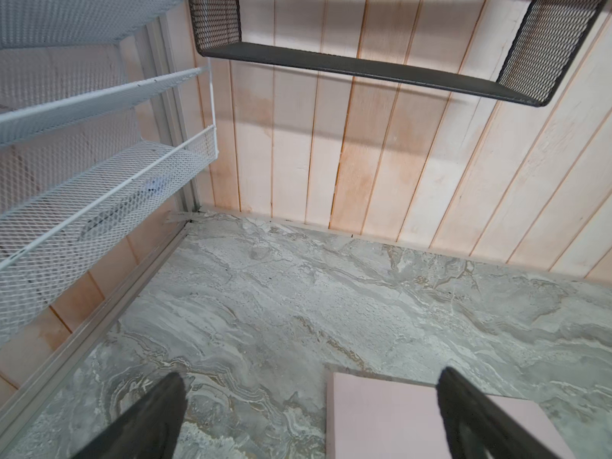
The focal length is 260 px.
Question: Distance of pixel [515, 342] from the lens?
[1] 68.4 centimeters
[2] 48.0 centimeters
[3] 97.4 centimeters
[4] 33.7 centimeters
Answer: [4] 33.7 centimeters

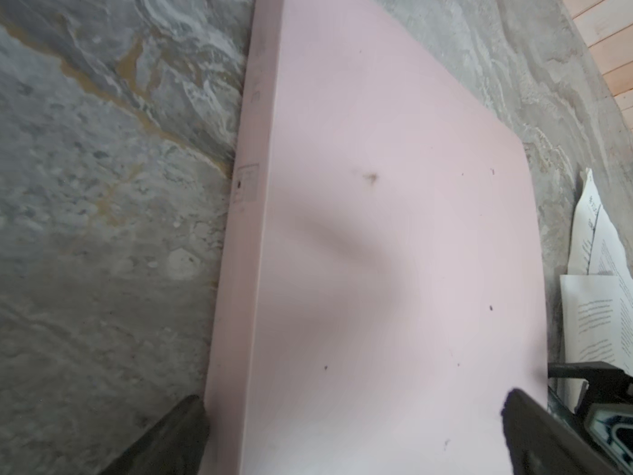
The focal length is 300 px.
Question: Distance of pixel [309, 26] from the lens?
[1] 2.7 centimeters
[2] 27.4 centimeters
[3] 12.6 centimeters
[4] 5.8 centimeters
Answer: [3] 12.6 centimeters

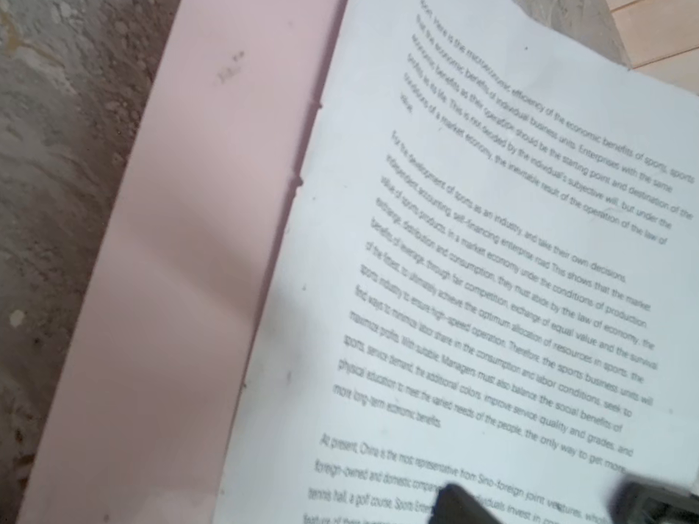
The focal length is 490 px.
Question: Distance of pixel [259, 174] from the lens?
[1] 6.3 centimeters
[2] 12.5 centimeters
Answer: [2] 12.5 centimeters

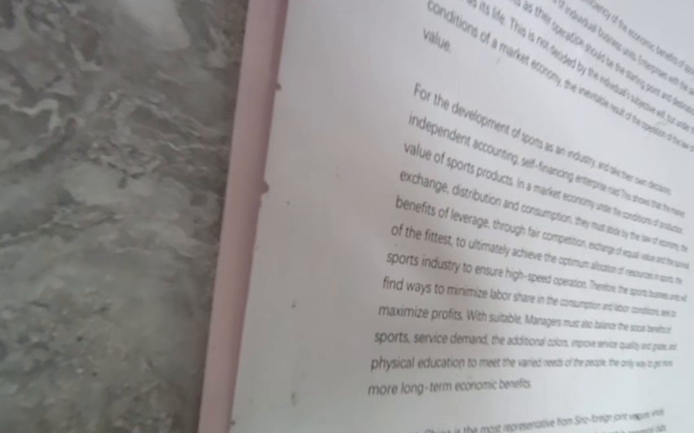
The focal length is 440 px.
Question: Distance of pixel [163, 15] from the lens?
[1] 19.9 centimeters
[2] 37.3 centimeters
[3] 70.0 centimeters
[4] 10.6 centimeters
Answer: [4] 10.6 centimeters

